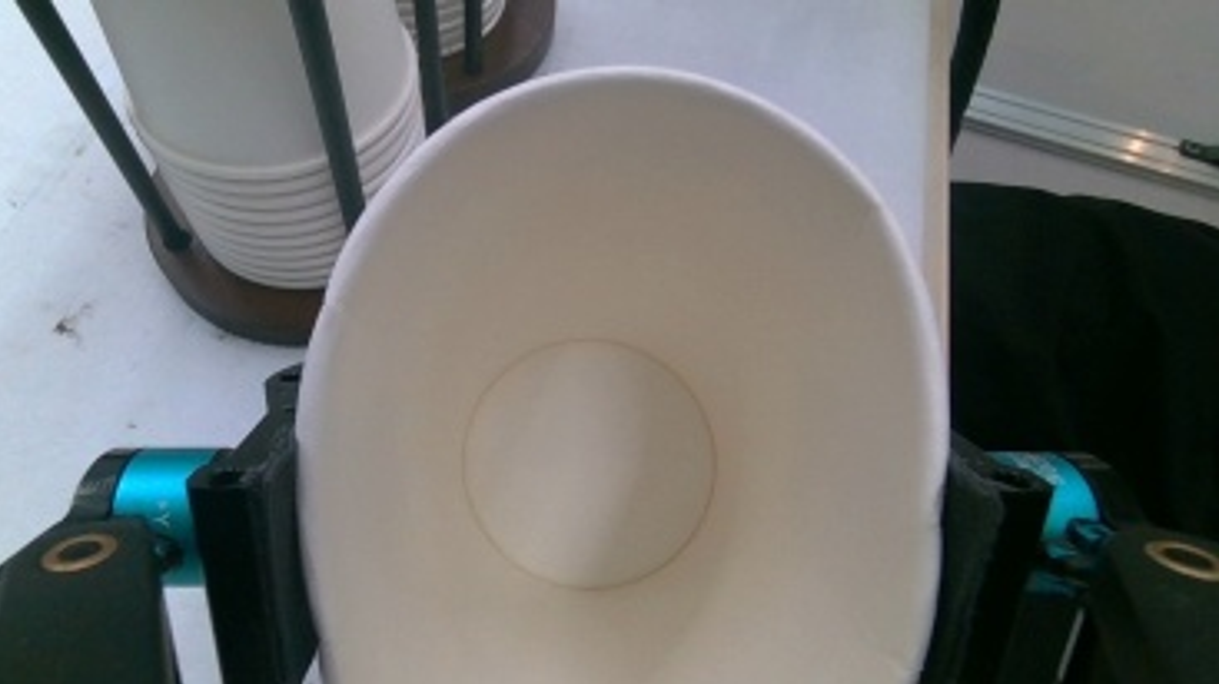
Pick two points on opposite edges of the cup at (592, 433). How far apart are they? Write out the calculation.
Physical size ~ 7.3 cm
Edge pixels: (297, 433), (944, 433)
Size in pixels = 944 - 297 = 647 px
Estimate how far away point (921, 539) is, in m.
0.080
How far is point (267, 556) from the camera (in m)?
0.072
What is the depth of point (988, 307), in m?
0.364
